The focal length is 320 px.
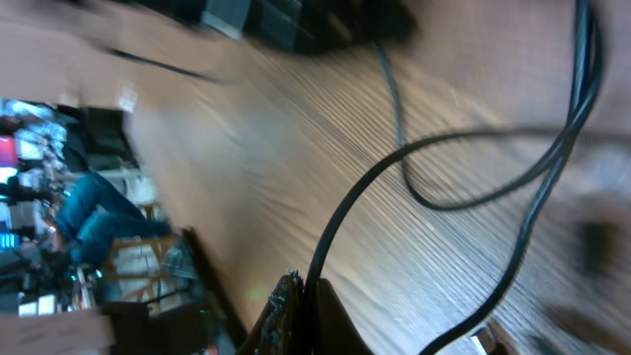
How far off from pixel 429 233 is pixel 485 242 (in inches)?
1.47

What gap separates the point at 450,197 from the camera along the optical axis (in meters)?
0.214

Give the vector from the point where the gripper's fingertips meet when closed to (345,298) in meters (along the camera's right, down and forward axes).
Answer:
(0.030, 0.076, 0.193)

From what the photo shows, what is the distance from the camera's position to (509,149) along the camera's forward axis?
0.614 ft

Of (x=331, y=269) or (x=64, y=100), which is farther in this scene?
(x=64, y=100)

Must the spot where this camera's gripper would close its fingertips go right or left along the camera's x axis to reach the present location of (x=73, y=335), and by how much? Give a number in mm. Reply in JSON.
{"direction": "left", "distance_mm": 223}

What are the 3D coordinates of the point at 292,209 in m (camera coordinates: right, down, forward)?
(-0.021, 0.035, 0.335)

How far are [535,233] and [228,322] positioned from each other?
376 mm

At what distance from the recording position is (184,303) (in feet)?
1.367

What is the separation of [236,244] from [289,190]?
5.36 inches

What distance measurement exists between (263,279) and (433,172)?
0.247m

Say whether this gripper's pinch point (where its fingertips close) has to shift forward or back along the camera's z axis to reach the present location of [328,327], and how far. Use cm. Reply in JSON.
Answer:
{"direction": "back", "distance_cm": 3.1}

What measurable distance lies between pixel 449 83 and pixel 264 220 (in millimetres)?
245

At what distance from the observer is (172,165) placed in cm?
57.7

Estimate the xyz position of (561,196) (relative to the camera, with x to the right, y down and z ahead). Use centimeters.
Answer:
(13.4, 1.1, 17.1)

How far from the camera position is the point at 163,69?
58.8cm

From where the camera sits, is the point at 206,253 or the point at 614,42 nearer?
the point at 614,42

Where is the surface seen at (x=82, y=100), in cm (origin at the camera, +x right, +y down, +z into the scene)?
(-52.5, -17.3, 72.3)

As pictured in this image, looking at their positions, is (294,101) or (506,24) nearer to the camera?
(506,24)

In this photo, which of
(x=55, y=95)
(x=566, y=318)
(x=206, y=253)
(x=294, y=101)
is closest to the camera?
(x=566, y=318)

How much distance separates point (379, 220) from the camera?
25.7cm

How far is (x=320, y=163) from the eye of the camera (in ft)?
0.989

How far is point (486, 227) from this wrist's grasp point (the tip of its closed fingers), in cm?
15.1

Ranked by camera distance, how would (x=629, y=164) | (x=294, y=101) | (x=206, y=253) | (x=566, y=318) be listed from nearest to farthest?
(x=629, y=164) < (x=566, y=318) < (x=294, y=101) < (x=206, y=253)

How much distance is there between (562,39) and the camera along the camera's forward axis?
167mm

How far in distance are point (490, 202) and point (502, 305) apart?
63mm

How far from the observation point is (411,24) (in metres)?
0.227
